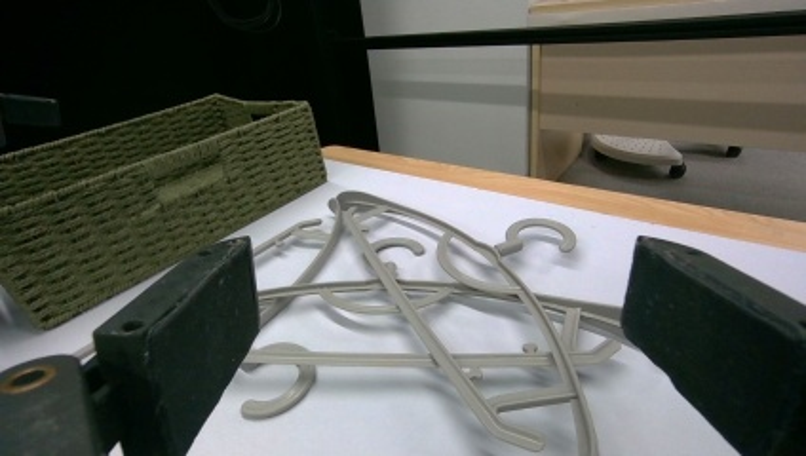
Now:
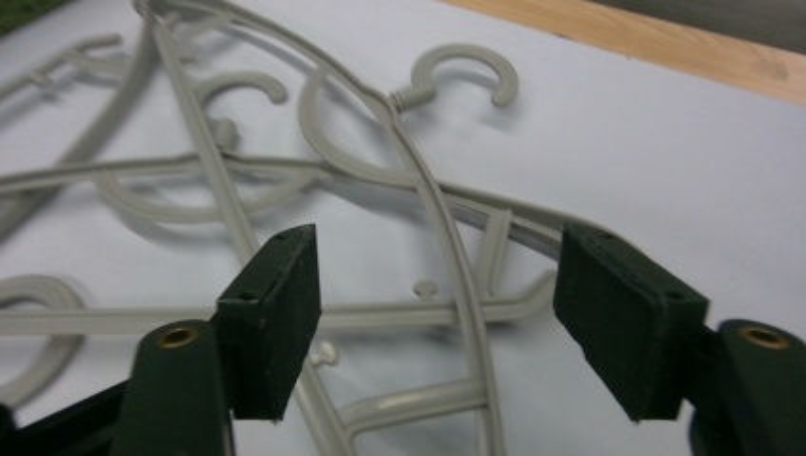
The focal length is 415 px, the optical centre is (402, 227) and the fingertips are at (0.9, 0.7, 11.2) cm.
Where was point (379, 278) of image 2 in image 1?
[496, 348]
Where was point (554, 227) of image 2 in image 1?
[611, 317]
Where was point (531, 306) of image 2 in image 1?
[600, 357]
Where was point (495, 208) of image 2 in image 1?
[569, 307]
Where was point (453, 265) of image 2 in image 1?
[547, 332]
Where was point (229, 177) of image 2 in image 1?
[401, 290]
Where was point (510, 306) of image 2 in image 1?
[586, 356]
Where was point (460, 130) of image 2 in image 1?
[540, 268]
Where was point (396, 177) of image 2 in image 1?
[504, 289]
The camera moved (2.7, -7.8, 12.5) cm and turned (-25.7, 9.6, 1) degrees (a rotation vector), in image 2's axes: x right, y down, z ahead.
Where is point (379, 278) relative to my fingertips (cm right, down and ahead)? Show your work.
Match in image 1: (496, 348)
Lens distortion: small
Corrected for the turn = (496, 348) rotated by (25.7, -9.6, -1) degrees = (423, 156)
Parallax in y = 156 - 278 = -122 px
Pixels from centre = 156 - 227 = -71 px
Depth = (focal length × move down - pixels from centre × move ahead) / parallax = (415 × (-7.8) - (-71) × 12.5) / (-122) = (-3237 - (-887.5)) / (-122) = -2349.5 / (-122) = 19.3 cm
Right of the camera = (x - centre x) × depth / focal length = (379 - 402) × 19.3 / 415 = -1.1 cm
Down from the camera = (y - centre y) × depth / focal length = (278 - 227) × 19.3 / 415 = 2.4 cm
Offset = (right, down, depth) - fingertips = (-1.1, 2.4, 19.3) - (0.9, 0.7, 11.2) = (-2.0, 1.7, 8.1) cm
Between the fingers? no
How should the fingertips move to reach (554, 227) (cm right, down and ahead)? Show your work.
Match in image 1: (611, 317)
Lens distortion: small
Corrected for the turn = (611, 317) rotated by (25.7, -9.6, -1) degrees = (530, 125)
Parallax in y = 125 - 227 = -102 px
Pixels from centre = 125 - 227 = -102 px
Depth = (focal length × move down - pixels from centre × move ahead) / parallax = (415 × (-7.8) - (-102) × 12.5) / (-102) = (-3237 - (-1275)) / (-102) = -1962 / (-102) = 19.2 cm
Right of the camera = (x - centre x) × depth / focal length = (554 - 402) × 19.2 / 415 = 7.0 cm
Down from the camera = (y - centre y) × depth / focal length = (227 - 227) × 19.2 / 415 = 0.0 cm
Offset = (right, down, depth) - fingertips = (7.0, 0.0, 19.2) - (0.9, 0.7, 11.2) = (6.1, -0.7, 8.0) cm
Between the fingers? no
